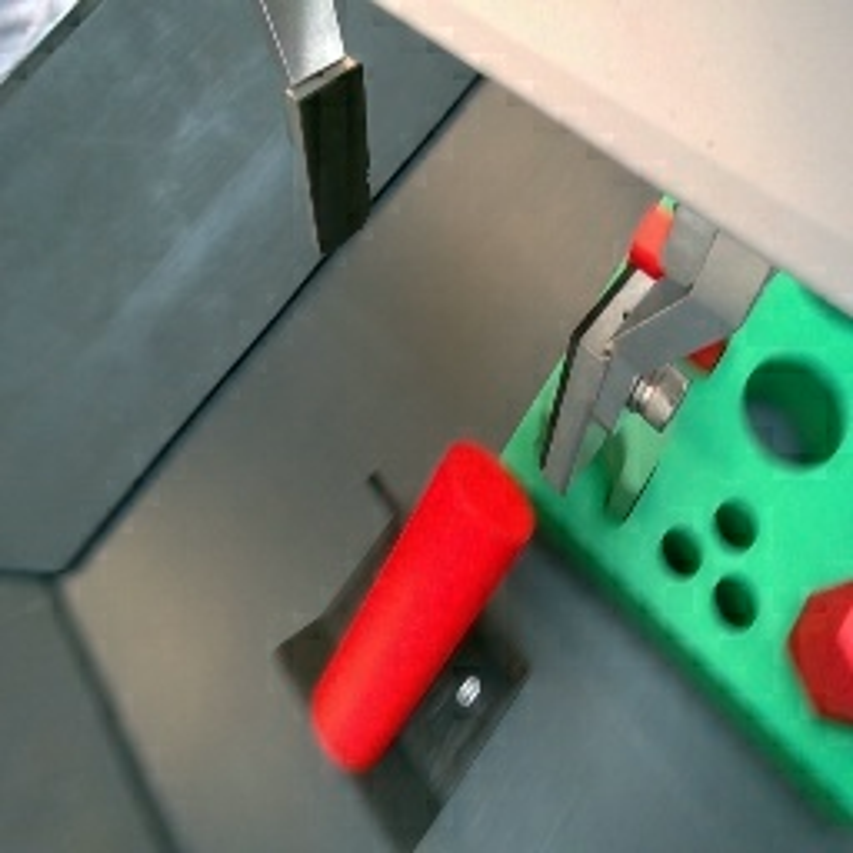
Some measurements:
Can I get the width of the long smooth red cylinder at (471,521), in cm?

5cm

